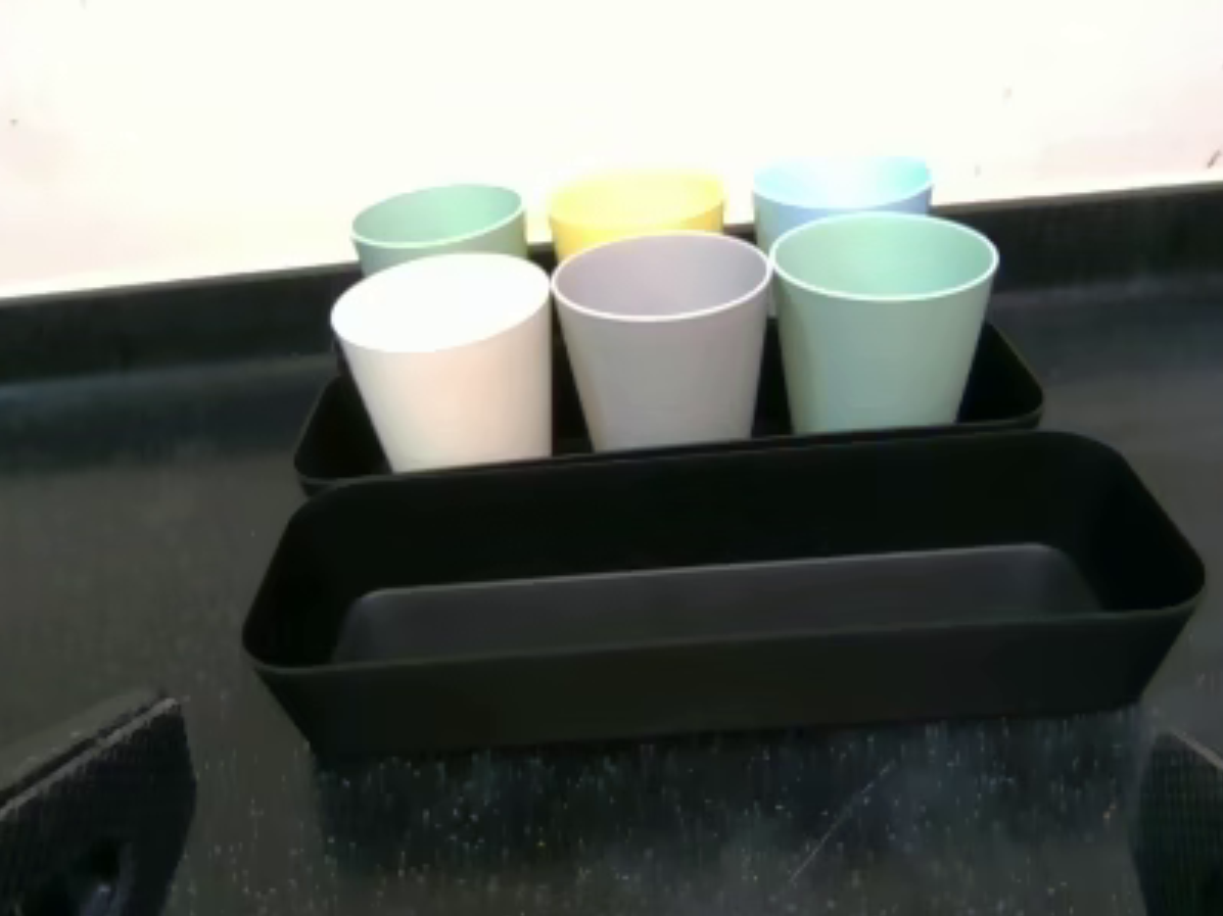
Spin the picture a full turn in its own plane. Which side of the yellow cup at (586, 215) is the green cup at (881, 274) on then, left or right?
right
When passing the green cup at (881, 274) over to the yellow cup at (586, 215), does the object travel rightward in the photo?
no
